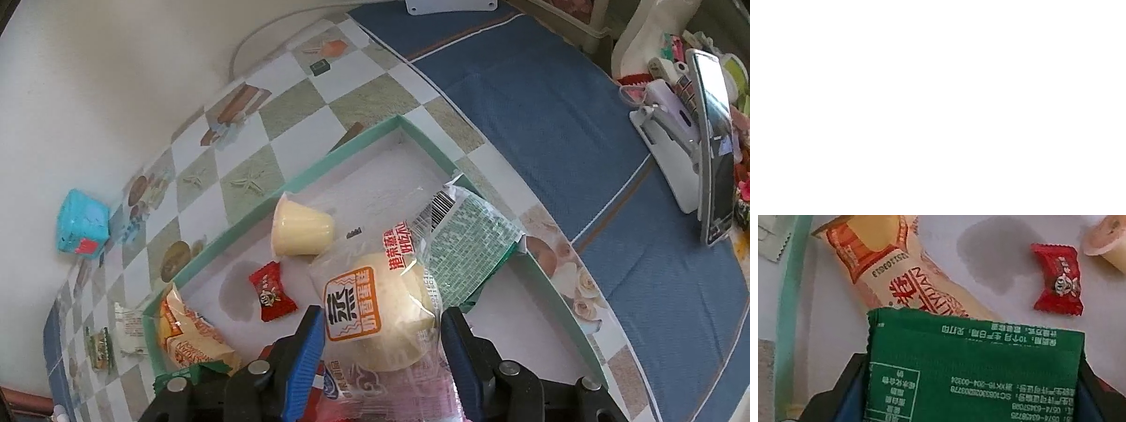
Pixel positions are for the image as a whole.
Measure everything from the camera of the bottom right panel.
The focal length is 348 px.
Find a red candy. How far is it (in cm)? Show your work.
Pixel: (1056, 279)
Opposite edges: (1055, 244), (1059, 314)
Apparent size = sqrt((1059 - 1055)**2 + (314 - 244)**2) = 70 px
Actual size ~ 4.1 cm
Depth = focal length * actual size / apparent size = 348 * 4.1 / 70 = 20.4 cm
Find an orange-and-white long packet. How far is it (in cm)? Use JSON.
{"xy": [888, 256], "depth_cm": 15.2}
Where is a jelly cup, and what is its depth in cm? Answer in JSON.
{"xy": [1124, 245], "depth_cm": 18.0}
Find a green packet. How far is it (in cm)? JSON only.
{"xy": [967, 363], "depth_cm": 10.0}
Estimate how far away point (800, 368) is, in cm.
16.4
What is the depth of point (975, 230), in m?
0.206
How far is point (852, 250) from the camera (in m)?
0.158
